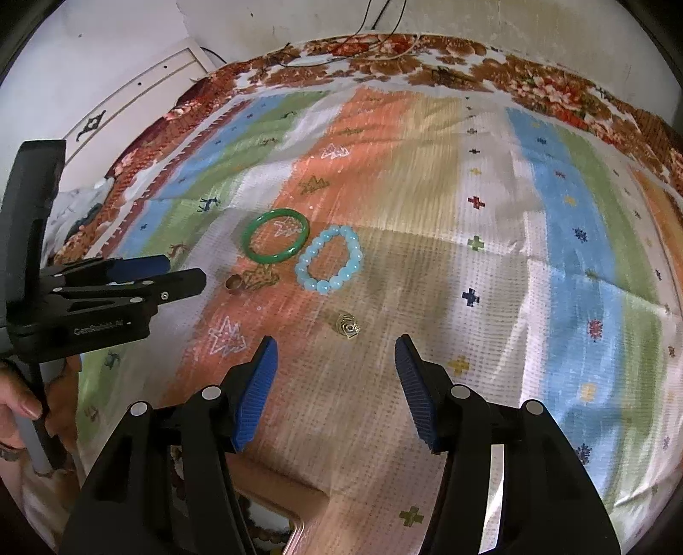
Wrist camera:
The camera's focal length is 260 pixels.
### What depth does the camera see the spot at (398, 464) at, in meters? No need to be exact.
Depth: 0.14 m.

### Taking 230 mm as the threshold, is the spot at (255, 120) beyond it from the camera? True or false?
true

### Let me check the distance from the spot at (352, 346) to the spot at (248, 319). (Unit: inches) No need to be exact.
approx 4 in

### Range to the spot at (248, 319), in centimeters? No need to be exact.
The camera is 22 cm from the spot at (248, 319).

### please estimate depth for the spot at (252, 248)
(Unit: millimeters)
Somewhere near 268 mm.

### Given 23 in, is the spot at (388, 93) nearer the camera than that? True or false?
true

